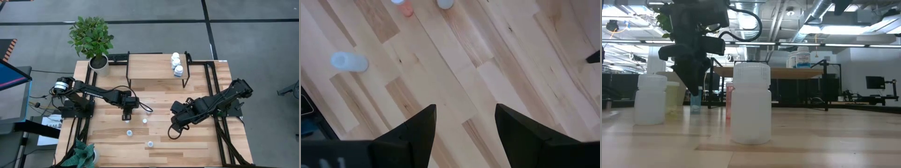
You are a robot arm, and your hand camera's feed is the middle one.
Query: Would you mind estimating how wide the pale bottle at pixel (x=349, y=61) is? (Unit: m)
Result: About 0.031 m
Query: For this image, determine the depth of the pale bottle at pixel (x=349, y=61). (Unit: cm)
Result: About 25.1 cm
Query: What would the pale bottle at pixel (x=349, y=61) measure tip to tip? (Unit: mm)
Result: About 65 mm
